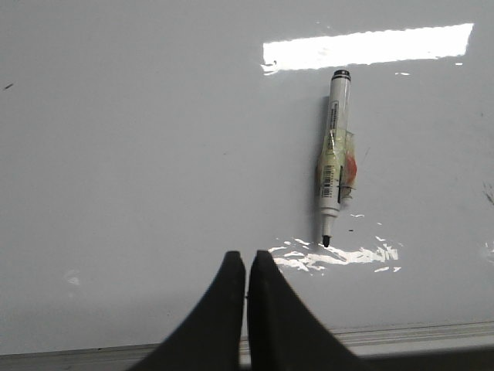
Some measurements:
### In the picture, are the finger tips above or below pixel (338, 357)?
above

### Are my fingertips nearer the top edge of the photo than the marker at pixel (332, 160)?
no

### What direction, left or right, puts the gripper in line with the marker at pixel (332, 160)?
right

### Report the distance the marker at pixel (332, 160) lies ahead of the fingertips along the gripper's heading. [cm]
15.9

